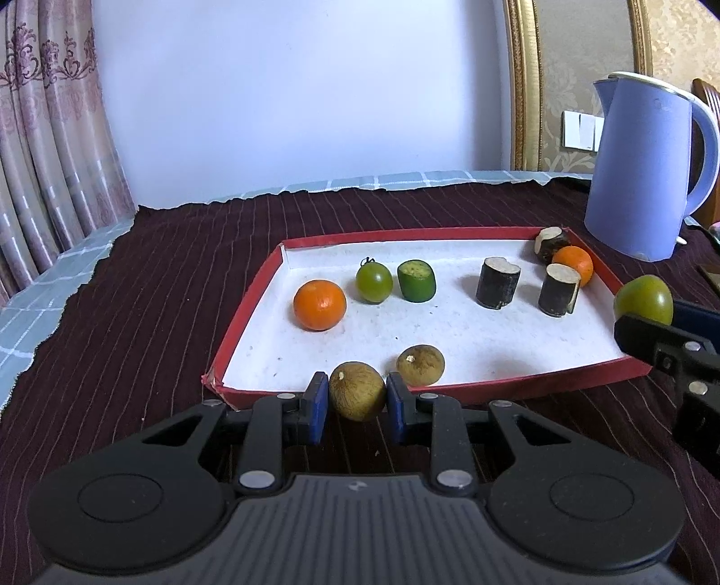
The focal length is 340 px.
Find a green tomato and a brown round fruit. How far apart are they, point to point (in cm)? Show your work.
Green tomato: pixel (374, 281), depth ≈ 28.1 cm
Brown round fruit: pixel (420, 365), depth ≈ 20.3 cm
Gap across the image ≈ 6.0 cm
Depth gap = 28.1 − 20.3 = 7.8 cm
Straight-line distance = √(gap across the image² + depth gap²) = √(6.0² + 7.8²) = 9.8 cm
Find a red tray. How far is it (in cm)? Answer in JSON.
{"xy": [252, 297], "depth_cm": 27.3}
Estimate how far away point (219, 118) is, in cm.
79.6
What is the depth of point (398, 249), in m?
0.336
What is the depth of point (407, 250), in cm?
33.6
